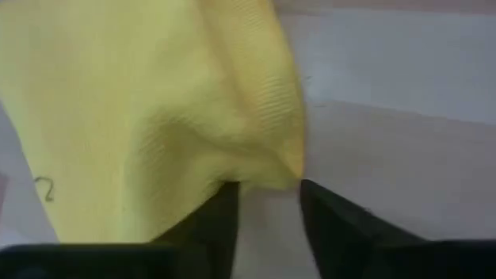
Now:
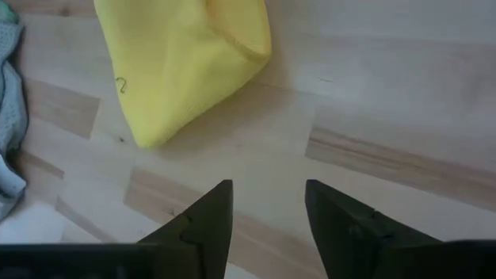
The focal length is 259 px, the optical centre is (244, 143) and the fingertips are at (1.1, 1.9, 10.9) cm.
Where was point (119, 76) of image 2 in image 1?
[40, 175]
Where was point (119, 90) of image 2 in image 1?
[43, 196]
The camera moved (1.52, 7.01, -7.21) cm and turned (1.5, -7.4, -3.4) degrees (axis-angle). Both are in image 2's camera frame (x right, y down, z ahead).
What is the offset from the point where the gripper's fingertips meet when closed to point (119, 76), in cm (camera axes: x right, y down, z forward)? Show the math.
In image 1: (40, 175)
Lens distortion: small
Without the rotation = (40, 175) rotated by (-1.5, 7.4, 3.4) degrees = (87, 169)
Shift in y = 169 - 76 = 93 px
Pixels from centre = 169 - 143 = 26 px
Depth = (focal length * move down - pixels from centre * move ahead) / shift = (259 * 7.01 - 26 * (-7.21)) / 93 = (1815.59 - (-187.46)) / 93 = 2003.05 / 93 = 21.5 cm
Right of the camera: about -10.6 cm
Down from the camera: about -5.7 cm
Offset = (right, down, depth) - fingertips = (-10.6, -5.7, 21.5) - (1.1, 1.9, 10.9) = (-11.7, -7.6, 10.6) cm
Would the fingertips close on that exact spot? no
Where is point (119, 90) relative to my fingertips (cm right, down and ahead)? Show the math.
In image 1: (43, 196)
Lens distortion: small
Without the rotation = (43, 196) rotated by (-1.5, 7.4, 3.4) degrees = (89, 188)
Shift in y = 188 - 90 = 98 px
Pixels from centre = 188 - 143 = 45 px
Depth = (focal length * move down - pixels from centre * move ahead) / shift = (259 * 7.01 - 45 * (-7.21)) / 98 = (1815.59 - (-324.45)) / 98 = 2140.04 / 98 = 21.8 cm
Right of the camera = (x - centre x) * depth / focal length = (119 - 244) * 21.8 / 259 = -10.5 cm
Down from the camera = (y - centre y) * depth / focal length = (90 - 143) * 21.8 / 259 = -4.5 cm
Offset = (right, down, depth) - fingertips = (-10.5, -4.5, 21.8) - (1.1, 1.9, 10.9) = (-11.6, -6.4, 10.9) cm
Would the fingertips close on that exact spot? no
